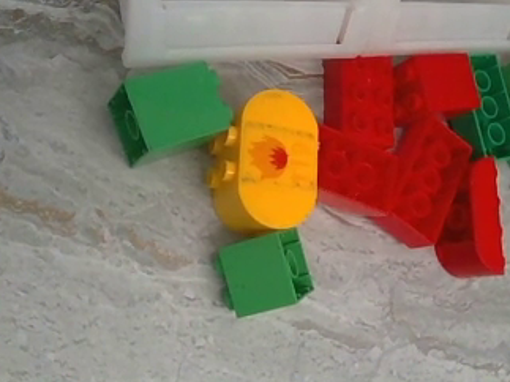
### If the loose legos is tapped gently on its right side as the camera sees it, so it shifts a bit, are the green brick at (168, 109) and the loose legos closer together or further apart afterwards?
Closer together

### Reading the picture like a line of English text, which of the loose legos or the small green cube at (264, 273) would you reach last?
The loose legos

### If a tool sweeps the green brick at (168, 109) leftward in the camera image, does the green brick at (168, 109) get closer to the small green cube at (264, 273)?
No

